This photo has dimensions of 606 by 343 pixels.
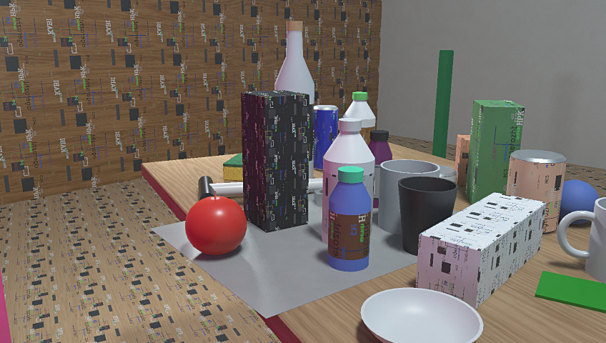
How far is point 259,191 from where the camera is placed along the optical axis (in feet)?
2.41

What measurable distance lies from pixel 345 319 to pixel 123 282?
1608 millimetres

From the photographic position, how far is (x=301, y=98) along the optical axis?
0.71 meters

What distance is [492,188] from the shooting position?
836 millimetres

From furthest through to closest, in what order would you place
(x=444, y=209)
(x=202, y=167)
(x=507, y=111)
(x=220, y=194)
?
(x=202, y=167)
(x=220, y=194)
(x=507, y=111)
(x=444, y=209)

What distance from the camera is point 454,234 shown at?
21.81 inches

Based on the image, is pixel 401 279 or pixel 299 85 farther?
pixel 299 85

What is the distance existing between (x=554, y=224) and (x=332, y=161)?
1.123 feet

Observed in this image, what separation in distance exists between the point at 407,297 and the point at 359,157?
0.662 feet

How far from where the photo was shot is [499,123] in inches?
31.87

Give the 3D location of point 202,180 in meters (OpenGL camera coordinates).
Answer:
(-0.178, -0.016, -0.909)

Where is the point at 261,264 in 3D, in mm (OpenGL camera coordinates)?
(-51, -114, -631)

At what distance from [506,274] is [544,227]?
18.3cm

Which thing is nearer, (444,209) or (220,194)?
(444,209)

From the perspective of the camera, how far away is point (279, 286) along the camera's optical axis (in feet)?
1.89

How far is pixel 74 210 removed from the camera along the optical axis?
272.5cm

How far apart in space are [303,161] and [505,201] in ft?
0.91

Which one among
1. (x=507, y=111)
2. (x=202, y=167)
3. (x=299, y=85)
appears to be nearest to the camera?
(x=507, y=111)

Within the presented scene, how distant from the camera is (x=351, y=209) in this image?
0.59 metres

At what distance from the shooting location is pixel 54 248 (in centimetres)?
223.2

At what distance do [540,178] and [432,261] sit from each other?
0.866 feet

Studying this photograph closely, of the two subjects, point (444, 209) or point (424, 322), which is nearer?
point (424, 322)

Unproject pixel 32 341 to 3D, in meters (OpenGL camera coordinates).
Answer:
(-0.813, -0.512, -1.544)
